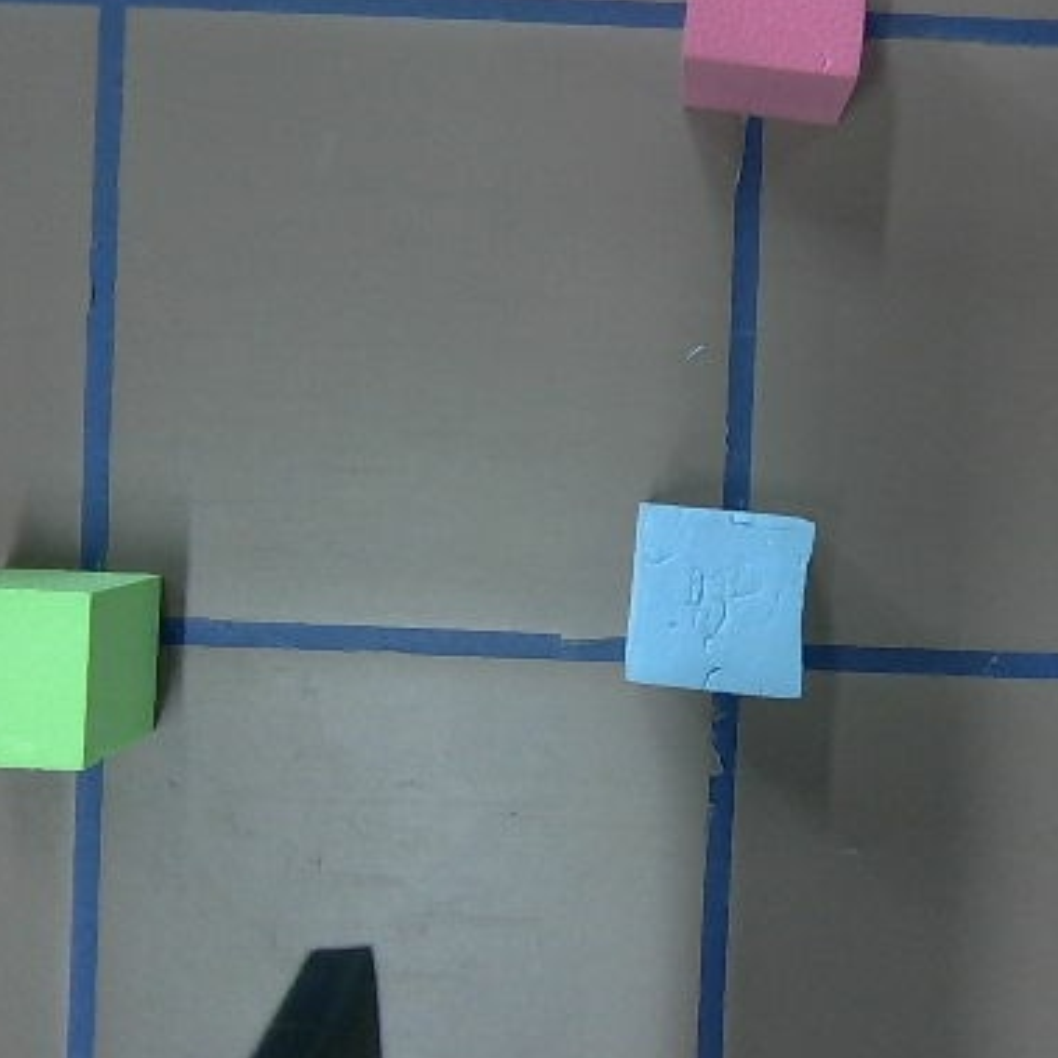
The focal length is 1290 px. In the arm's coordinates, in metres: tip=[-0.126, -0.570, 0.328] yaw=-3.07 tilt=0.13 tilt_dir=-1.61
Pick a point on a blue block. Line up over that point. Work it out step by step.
Blue block: pixel (716, 570)
Where the gripper would land: (697, 694)
Gap right in the image ≈ 0.007 m
Gap up in the image ≈ 0.041 m
Image right, in the arm's axes = (cos(yaw), sin(yaw)) = (cos(-3.07), sin(-3.07)) = (-0.997, -0.072)
Image up, in the arm's axes = (-sin(yaw), cos(yaw)) = (0.072, -0.997)
Move = gap right × image right + gap up × image up = 0.007 × (-0.997, -0.072) + 0.041 × (0.072, -0.997) = (-0.004, -0.041) m
New position = tip + move = (-0.126, -0.570) + (-0.004, -0.041) = (-0.130, -0.611) m
Length of the move = √((-0.004)² + (-0.041)²) = 0.041 m
Already lined up (within 0.02 m)? 0.041 ≥ 0.02, so no
